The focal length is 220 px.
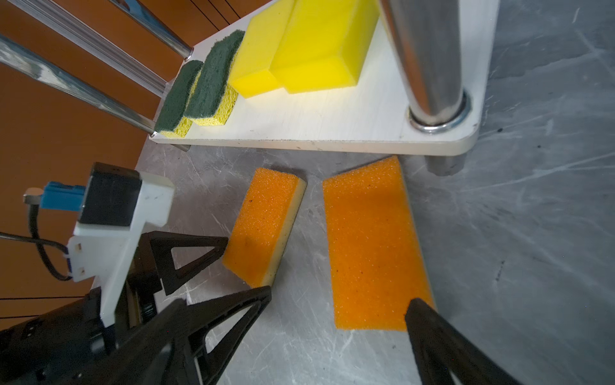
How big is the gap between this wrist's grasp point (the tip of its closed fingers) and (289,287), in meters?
0.129

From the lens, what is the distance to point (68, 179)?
53.6cm

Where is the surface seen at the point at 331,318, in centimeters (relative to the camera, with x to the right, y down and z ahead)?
(2.6, 10.5, 18.3)

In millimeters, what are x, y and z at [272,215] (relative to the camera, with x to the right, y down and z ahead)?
(-30, 29, 230)

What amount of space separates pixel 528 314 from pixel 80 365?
0.265 m

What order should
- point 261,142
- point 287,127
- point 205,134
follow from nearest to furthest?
point 287,127 < point 261,142 < point 205,134

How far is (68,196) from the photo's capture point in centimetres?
12.7

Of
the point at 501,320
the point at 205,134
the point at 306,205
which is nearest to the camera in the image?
the point at 501,320

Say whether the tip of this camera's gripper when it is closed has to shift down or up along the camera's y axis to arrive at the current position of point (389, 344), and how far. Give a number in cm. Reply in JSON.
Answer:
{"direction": "down", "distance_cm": 5.5}

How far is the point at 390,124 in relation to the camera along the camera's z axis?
0.136 metres

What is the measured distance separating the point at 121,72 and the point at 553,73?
932mm

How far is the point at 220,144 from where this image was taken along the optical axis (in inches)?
10.80

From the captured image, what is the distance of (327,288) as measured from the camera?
0.633 ft

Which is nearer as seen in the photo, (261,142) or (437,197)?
(437,197)

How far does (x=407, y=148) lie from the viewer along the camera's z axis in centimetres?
13.2

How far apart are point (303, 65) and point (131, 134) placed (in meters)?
0.697

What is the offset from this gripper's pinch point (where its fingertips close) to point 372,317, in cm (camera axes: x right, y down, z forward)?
(5.1, 3.4, 5.4)

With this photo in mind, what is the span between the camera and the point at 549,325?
0.383ft

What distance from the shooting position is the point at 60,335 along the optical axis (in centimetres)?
13.3

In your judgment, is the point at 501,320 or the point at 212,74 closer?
the point at 501,320

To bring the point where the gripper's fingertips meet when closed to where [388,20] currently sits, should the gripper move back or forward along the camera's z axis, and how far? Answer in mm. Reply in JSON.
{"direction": "back", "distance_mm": 18}

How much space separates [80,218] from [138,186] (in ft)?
0.106

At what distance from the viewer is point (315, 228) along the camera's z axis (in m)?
0.219

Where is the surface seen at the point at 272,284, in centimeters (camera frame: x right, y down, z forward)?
(-3.0, 9.6, 22.6)

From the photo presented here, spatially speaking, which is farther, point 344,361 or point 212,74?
point 212,74

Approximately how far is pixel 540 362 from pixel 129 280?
0.864ft

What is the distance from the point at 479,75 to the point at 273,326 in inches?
9.48
